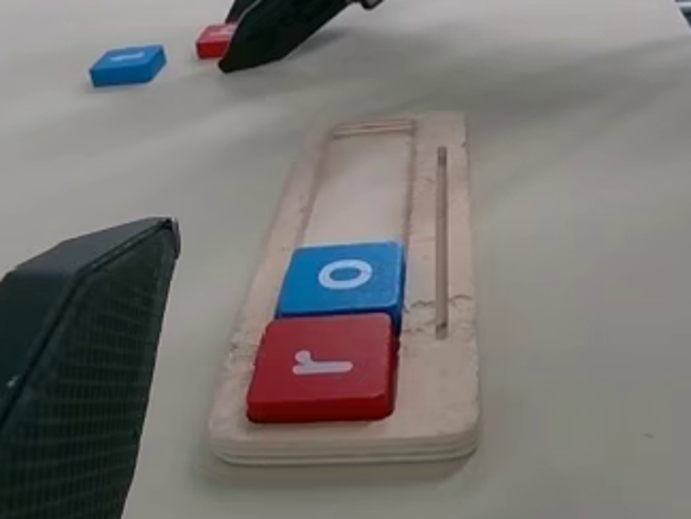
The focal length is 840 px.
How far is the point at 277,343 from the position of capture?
19.9cm

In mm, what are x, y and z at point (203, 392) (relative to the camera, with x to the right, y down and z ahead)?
(-34, 32, 206)

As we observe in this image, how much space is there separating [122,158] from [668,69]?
0.221 m

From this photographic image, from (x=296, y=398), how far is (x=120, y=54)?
0.928 feet

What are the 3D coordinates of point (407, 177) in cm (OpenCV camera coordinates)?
(2.0, -2.7, 27.2)

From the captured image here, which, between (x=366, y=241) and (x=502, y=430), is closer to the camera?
(x=502, y=430)

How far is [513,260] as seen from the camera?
0.233 meters

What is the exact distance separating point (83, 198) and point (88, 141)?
0.057m

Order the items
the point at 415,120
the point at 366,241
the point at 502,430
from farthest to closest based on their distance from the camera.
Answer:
the point at 415,120, the point at 366,241, the point at 502,430

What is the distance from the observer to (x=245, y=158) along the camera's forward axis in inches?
12.36

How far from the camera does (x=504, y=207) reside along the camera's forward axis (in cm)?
25.8

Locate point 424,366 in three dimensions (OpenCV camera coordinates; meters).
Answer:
(0.018, 0.024, 0.191)

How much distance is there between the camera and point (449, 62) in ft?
1.195

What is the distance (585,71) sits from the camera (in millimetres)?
336

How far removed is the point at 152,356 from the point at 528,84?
26.9 centimetres

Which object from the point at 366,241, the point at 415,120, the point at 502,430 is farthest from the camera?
the point at 415,120

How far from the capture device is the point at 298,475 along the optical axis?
0.591 feet

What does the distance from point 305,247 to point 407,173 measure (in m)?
0.059

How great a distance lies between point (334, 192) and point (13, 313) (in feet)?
0.663

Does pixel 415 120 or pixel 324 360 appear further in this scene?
pixel 415 120

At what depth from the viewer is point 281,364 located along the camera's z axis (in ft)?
0.633

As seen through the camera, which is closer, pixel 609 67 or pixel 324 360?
pixel 324 360

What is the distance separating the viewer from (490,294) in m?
0.222
